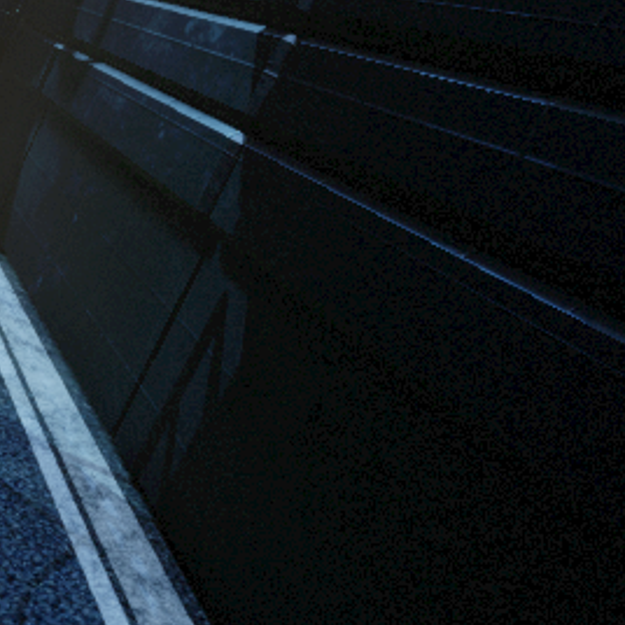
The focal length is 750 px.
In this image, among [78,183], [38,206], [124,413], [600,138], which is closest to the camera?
[600,138]

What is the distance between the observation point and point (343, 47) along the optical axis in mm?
5748

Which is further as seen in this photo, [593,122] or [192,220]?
[192,220]

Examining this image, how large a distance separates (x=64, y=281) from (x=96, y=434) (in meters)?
2.58

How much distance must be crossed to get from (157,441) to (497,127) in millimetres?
3776

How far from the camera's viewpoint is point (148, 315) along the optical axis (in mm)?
7058

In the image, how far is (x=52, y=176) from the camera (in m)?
10.1

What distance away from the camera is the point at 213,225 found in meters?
6.31

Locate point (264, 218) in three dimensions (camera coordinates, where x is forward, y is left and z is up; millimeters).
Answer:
(5744, 393, 722)

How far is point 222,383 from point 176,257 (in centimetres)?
165

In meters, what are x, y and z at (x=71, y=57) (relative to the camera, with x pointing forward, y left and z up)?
(10.26, 3.41, 3.57)

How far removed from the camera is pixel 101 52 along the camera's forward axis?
9519 mm

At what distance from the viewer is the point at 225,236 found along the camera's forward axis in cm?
617

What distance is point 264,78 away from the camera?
6373mm

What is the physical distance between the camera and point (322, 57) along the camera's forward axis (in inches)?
228

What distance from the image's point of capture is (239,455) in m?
5.48

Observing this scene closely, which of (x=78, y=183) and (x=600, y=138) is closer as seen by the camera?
(x=600, y=138)

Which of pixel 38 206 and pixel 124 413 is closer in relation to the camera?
pixel 124 413

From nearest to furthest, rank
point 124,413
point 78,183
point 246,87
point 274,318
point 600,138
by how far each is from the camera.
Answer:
point 600,138
point 274,318
point 246,87
point 124,413
point 78,183

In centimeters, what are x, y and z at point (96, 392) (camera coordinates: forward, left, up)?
(737, 221, -82)

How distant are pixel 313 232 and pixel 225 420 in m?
1.63

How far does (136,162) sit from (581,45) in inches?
192

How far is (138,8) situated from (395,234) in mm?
5881
